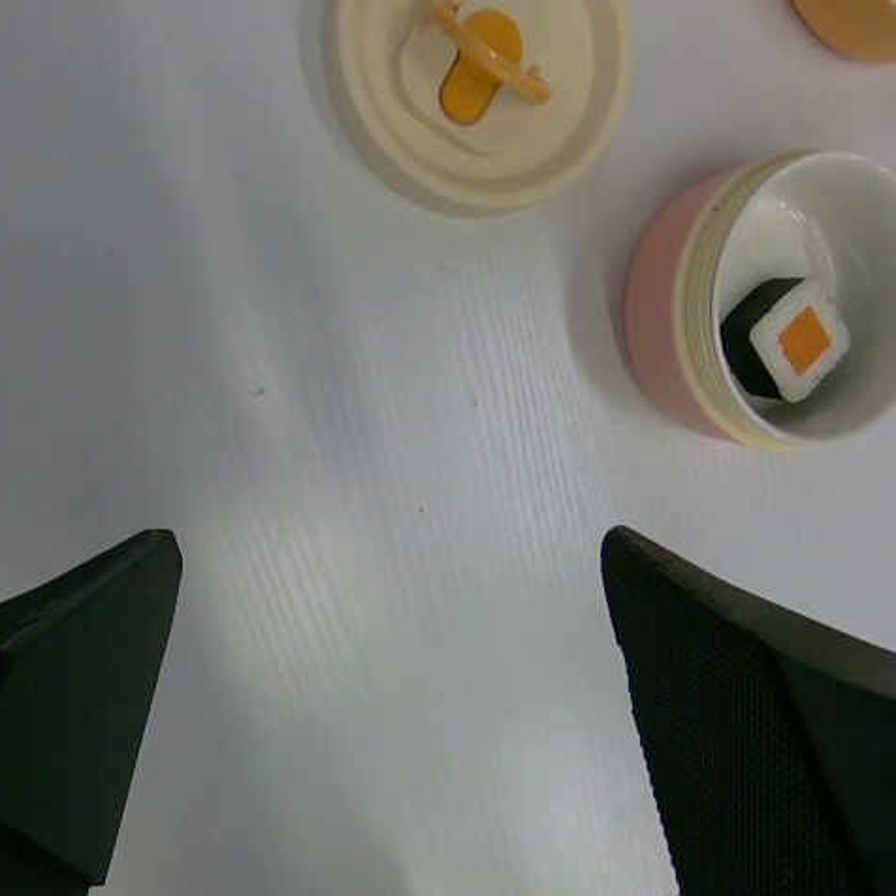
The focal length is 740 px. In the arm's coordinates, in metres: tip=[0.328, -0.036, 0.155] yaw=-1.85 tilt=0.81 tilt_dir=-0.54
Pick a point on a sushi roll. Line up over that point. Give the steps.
Sushi roll: at (785, 337)
Where the gripper would land: (297, 473)
Offset right in the image ≈ 0.191 m
Offset up in the image ≈ 0.051 m
Image right, in the arm's axes = (cos(yaw), sin(yaw)) = (cos(-1.85), sin(-1.85)) = (-0.276, -0.961)
Image up, in the arm's axes = (-sin(yaw), cos(yaw)) = (0.961, -0.276)
Move = offset right × image right + offset up × image up = 0.191 × (-0.276, -0.961) + 0.051 × (0.961, -0.276) = (-0.004, -0.198) m
Goal = tip + move = (0.328, -0.036) + (-0.004, -0.198) = (0.324, -0.234) m
Distance to move = √((-0.004)² + (-0.198)²) = 0.198 m
Already lined up (within 0.02 m)? 0.198 ≥ 0.02, so no
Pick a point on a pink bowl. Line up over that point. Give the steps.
Pink bowl: at (663, 258)
Where the gripper would land: (297, 473)
Offset right in the image ≈ 0.138 m
Offset up in the image ≈ 0.080 m
Image right, in the arm's axes = (cos(yaw), sin(yaw)) = (cos(-1.85), sin(-1.85)) = (-0.276, -0.961)
Image up, in the arm's axes = (-sin(yaw), cos(yaw)) = (0.961, -0.276)
Move = offset right × image right + offset up × image up = 0.138 × (-0.276, -0.961) + 0.080 × (0.961, -0.276) = (0.039, -0.155) m
Goal = tip + move = (0.328, -0.036) + (0.039, -0.155) = (0.367, -0.191) m
Distance to move = √(0.039² + (-0.155)²) = 0.160 m
Already lined up (within 0.02 m)? 0.160 ≥ 0.02, so no
